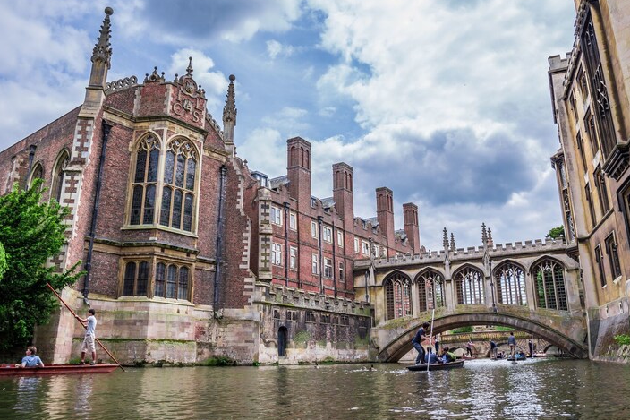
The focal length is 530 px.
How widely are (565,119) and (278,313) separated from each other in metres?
18.6

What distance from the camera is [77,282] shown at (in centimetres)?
2286

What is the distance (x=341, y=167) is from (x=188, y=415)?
148ft

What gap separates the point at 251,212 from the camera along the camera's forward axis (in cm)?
3709

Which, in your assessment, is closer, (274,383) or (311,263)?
(274,383)

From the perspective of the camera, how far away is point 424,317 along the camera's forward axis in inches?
1403

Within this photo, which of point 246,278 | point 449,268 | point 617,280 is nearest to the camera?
point 617,280

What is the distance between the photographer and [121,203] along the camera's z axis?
1001 inches

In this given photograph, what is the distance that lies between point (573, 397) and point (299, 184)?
122 ft

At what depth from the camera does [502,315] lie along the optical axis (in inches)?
1331

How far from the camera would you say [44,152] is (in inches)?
1096

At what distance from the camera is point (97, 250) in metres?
23.9

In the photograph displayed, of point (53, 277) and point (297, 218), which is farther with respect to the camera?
point (297, 218)

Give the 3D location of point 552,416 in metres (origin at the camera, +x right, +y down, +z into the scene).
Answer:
(2.54, 2.21, 5.70)

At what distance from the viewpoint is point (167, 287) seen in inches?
996

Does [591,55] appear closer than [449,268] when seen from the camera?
Yes

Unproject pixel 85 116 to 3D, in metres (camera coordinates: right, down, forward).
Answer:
(-10.41, -4.23, 24.39)

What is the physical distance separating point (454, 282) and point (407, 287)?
13.9 feet

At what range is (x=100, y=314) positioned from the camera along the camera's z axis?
2332 cm

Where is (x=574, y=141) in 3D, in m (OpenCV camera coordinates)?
(13.64, -3.58, 27.62)

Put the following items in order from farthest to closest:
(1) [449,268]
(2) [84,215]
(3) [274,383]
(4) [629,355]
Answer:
(1) [449,268] → (2) [84,215] → (4) [629,355] → (3) [274,383]

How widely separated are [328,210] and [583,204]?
82.4ft

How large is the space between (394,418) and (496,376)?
9142 mm
